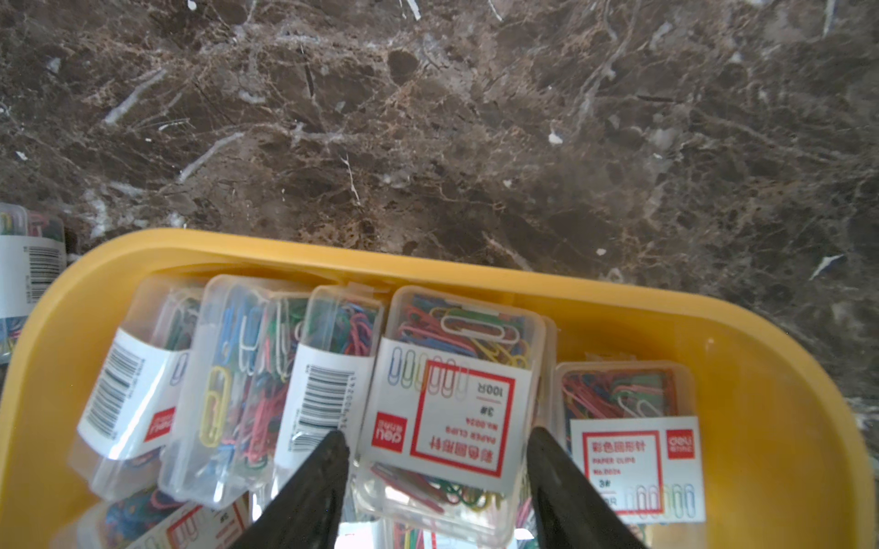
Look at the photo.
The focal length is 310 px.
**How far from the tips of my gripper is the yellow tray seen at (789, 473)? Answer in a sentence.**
The gap between the jaw tips and the yellow tray is about 4.0 inches.

